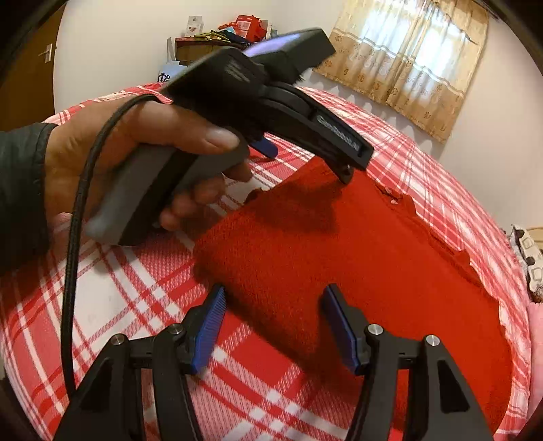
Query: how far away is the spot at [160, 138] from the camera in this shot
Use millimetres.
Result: It's 79 mm away.
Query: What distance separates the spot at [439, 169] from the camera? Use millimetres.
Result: 677 mm or so.
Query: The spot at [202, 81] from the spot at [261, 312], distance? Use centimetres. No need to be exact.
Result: They're about 12 cm apart.
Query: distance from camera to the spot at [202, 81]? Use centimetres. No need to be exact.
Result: Estimated at 8 cm.
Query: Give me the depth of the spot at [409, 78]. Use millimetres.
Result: Close to 1124 mm.
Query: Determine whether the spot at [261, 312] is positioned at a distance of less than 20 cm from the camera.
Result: yes
